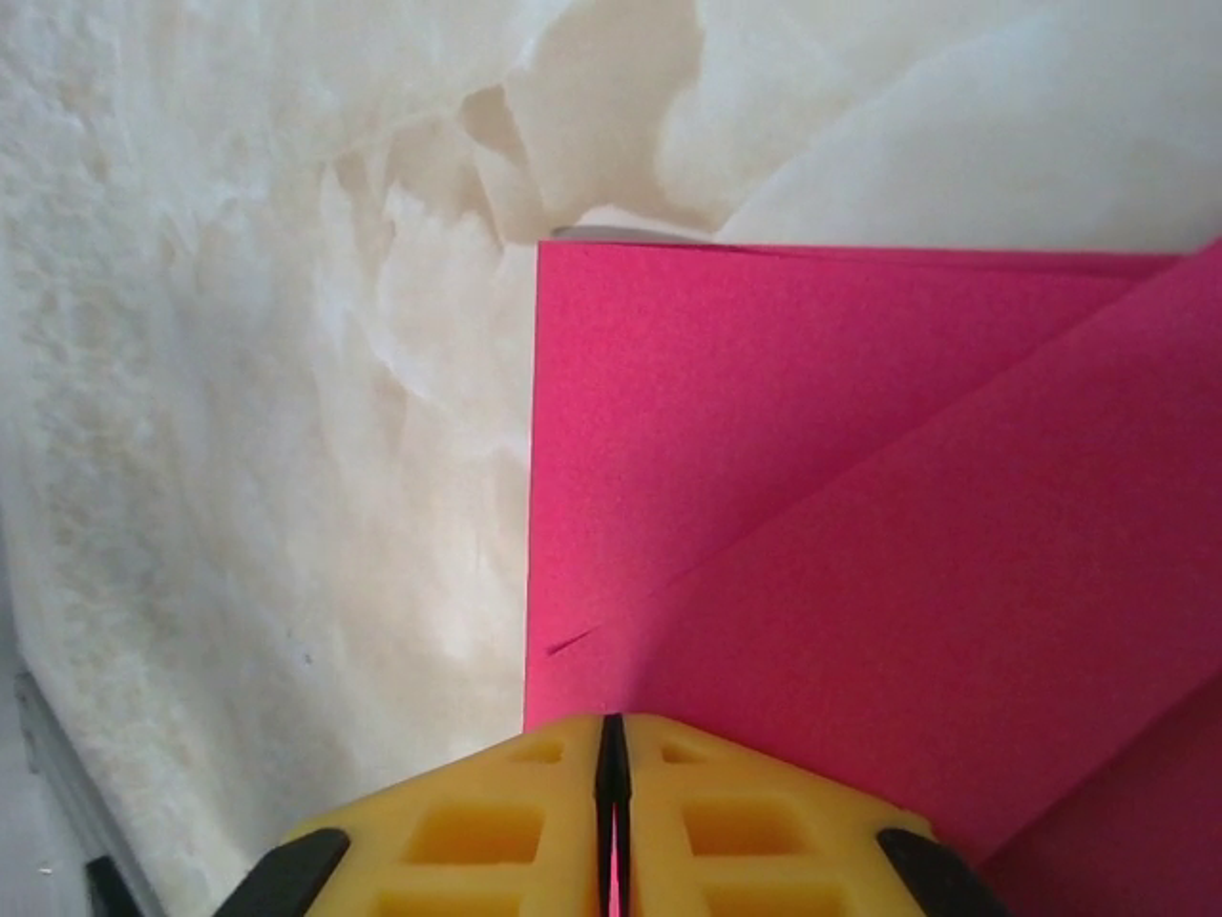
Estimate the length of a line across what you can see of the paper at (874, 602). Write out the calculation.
True size ≈ 4.9 cm
Edges: (874, 791), (875, 256)
Size in pixels = √((875 - 874)² + (791 - 256)²) = 535 px
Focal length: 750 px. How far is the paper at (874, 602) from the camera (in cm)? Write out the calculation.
Distance from the camera = focal length × true size / size in pixels = 750 × 4.9 / 535 = 6.9 cm
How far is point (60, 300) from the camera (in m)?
0.277
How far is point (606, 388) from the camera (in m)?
0.088
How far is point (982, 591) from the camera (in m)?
0.061
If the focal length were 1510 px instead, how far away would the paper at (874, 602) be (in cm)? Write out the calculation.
Distance from the camera = focal length × true size / size in pixels = 1510 × 4.9 / 535 = 13.8 cm
